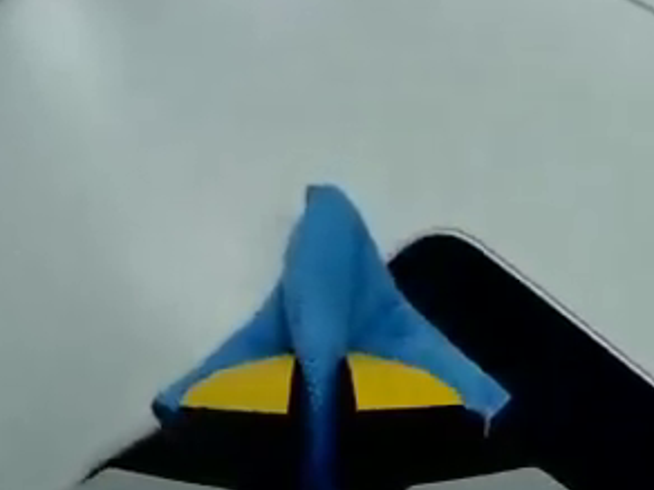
I'd like to know the distance between the surface at x=101, y=54 and the surface at x=137, y=12. [cm] Return JSON. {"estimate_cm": 5.1}
Find the depth of the surface at x=319, y=175. [cm] Return JSON. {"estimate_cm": 18.5}
the depth at the surface at x=599, y=316, in cm? Return JSON. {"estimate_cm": 14.7}
Please tell me whether the surface at x=630, y=336 or the surface at x=137, y=12 is farther from the camera. Return JSON. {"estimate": "surface at x=137, y=12"}
Which is nearest the camera out of the surface at x=101, y=54 and the surface at x=357, y=314? Return JSON. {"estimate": "surface at x=357, y=314"}
how about the surface at x=332, y=408, is it farther than 5 centimetres from the camera
Return JSON. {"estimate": true}
Kindly provide the distance between the surface at x=630, y=336 and the surface at x=357, y=314. [cm] Return JSON. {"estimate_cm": 10.1}
How far is the surface at x=332, y=408 to the surface at x=599, y=316, in cm? Return JSON. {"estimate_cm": 10.3}
